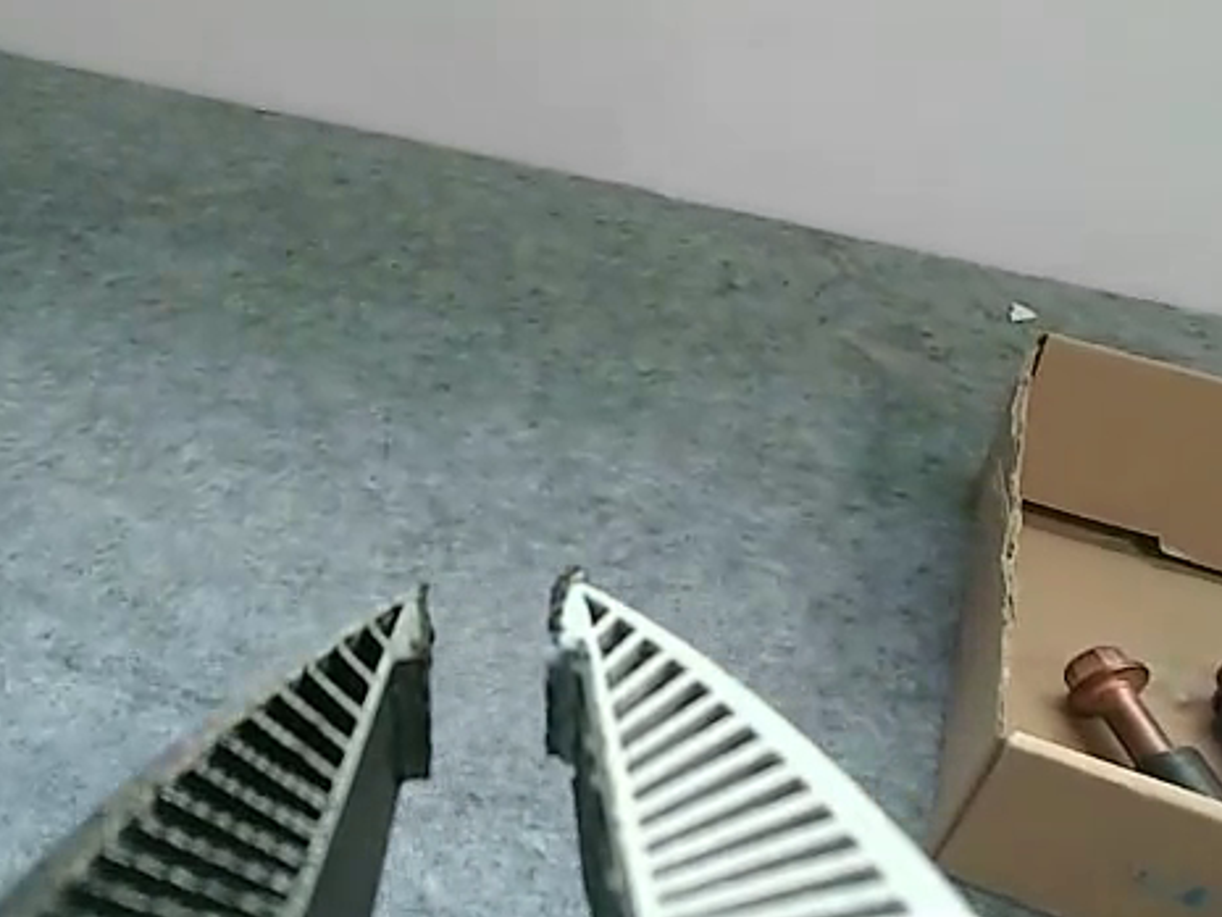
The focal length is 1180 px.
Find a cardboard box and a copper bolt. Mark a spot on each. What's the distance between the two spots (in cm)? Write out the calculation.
Cardboard box: at (1160, 497), depth ≈ 34.0 cm
Copper bolt: at (1107, 681), depth ≈ 29.1 cm
Offset in the image plane ≈ 5.9 cm
Depth offset = 34.0 − 29.1 = 4.9 cm
Straight-line distance = √(offset in the image plane² + depth offset²) = √(5.9² + 4.9²) = 7.7 cm
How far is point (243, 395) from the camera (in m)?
0.381
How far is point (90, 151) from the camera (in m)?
0.493
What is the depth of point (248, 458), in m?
0.359
